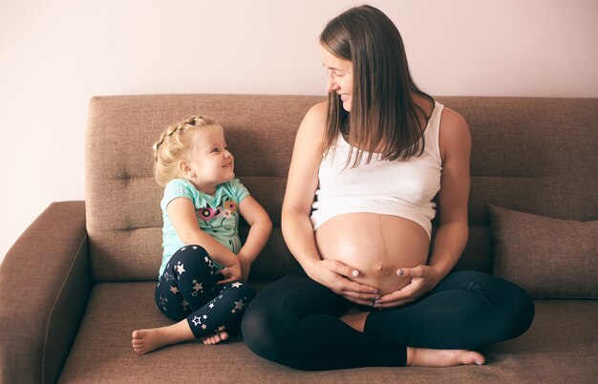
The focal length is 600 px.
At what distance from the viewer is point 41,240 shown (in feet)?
5.69

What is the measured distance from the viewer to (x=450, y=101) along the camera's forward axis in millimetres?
2020

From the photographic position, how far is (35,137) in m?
2.13

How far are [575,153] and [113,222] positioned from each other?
1517 mm

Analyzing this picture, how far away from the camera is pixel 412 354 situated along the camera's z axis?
5.08 ft

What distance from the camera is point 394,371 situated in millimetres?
1491

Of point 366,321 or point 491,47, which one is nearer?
point 366,321

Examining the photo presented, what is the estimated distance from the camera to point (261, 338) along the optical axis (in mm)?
1485

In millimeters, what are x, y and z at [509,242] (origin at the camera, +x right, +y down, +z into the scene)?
(657, 157, 1885)

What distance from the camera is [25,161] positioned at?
215 cm

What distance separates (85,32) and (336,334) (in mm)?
1340

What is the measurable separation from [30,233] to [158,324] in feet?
1.55

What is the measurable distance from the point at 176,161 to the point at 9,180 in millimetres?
745

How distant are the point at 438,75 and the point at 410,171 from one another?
25.2 inches

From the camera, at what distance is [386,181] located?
1748 millimetres

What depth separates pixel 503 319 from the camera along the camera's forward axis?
1513 mm

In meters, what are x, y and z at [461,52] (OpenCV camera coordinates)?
(0.60, -0.51, 2.22)

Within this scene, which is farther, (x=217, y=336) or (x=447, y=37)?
(x=447, y=37)

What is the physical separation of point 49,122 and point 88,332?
852mm

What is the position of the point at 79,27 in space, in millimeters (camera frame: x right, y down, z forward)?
(-746, -561, 2055)

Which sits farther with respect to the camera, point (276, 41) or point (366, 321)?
point (276, 41)
